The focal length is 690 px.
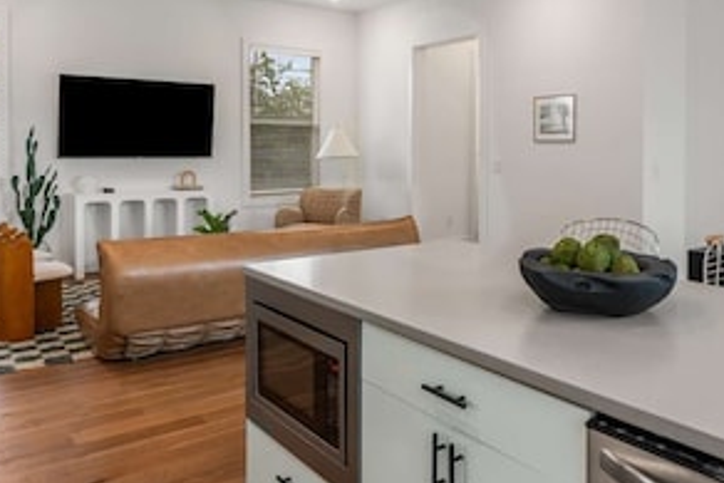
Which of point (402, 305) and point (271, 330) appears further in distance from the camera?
point (271, 330)

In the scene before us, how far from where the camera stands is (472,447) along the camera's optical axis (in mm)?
1420

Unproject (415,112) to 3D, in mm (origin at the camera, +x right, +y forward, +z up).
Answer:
(576, 7093, 1334)

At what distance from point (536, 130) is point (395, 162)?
89.2 inches

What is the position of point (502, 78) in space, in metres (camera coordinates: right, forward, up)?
(1.21, 5.76, 1.41)

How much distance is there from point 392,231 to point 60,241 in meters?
3.71

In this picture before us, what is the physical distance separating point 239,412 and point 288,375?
139 cm

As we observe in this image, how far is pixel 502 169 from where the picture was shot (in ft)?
19.3

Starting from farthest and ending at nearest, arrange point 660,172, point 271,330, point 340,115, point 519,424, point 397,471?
1. point 340,115
2. point 660,172
3. point 271,330
4. point 397,471
5. point 519,424

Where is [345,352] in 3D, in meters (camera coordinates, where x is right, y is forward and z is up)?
(-0.02, 1.84, -0.27)

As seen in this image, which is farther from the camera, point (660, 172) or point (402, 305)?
point (660, 172)

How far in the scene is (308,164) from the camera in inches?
319

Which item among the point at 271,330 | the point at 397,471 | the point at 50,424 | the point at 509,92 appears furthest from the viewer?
the point at 509,92

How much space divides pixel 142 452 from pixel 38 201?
4262 mm

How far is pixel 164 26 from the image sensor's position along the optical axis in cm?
709

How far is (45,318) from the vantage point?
510 centimetres

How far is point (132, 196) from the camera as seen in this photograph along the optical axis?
689 cm

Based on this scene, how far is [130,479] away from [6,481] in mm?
434

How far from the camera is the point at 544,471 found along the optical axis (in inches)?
48.8

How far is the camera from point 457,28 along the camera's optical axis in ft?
20.7

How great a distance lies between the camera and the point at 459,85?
7.44 meters

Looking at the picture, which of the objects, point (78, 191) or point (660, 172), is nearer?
point (660, 172)

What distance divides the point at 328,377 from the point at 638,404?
1.07m
